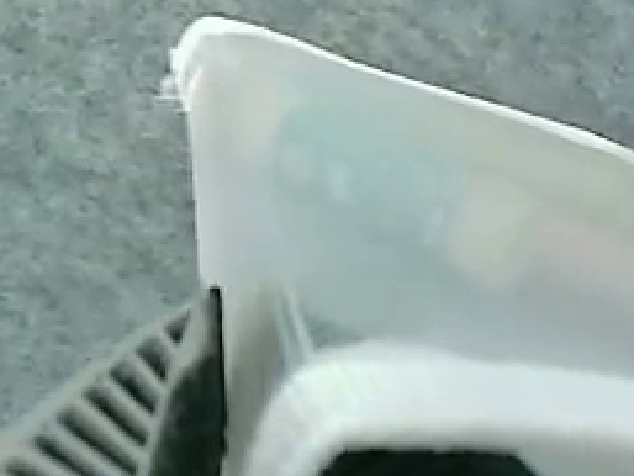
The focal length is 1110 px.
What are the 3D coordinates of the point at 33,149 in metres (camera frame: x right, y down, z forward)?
(-0.070, -0.022, 0.277)

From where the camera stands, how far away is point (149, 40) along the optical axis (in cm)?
30.0

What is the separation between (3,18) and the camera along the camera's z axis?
0.288 meters

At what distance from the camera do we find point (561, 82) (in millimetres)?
348

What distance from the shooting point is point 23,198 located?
271 millimetres

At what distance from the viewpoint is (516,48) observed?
0.347m

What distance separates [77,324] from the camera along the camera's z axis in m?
0.264

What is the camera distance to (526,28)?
35.1cm

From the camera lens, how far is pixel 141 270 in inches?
10.76

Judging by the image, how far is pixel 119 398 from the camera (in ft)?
0.378
